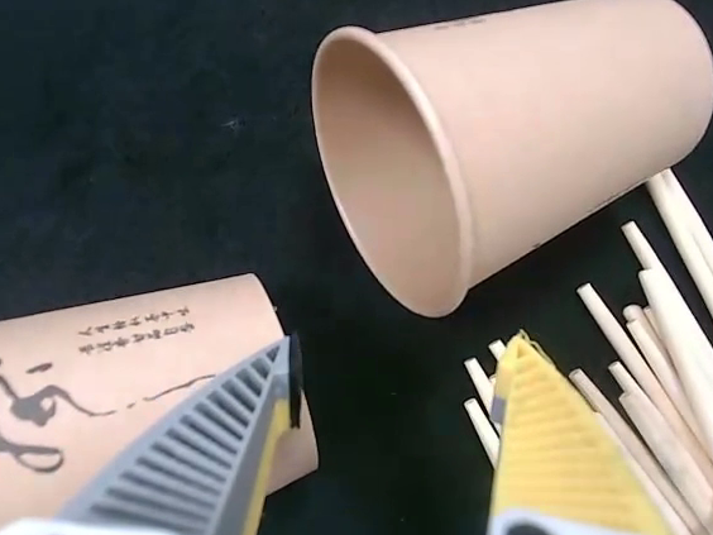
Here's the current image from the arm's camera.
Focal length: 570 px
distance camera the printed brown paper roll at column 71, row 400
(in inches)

Looks like 4.1 in.

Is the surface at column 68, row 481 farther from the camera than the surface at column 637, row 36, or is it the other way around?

The surface at column 637, row 36 is further.

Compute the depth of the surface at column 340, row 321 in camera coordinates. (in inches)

The depth is 7.1 in.

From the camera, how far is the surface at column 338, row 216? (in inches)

7.3 in.

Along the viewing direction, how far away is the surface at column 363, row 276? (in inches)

7.2 in or so.

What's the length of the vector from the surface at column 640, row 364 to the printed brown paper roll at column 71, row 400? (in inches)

I get 6.5 in.

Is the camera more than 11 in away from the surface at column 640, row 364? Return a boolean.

false

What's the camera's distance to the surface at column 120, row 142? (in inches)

Looks like 7.0 in.

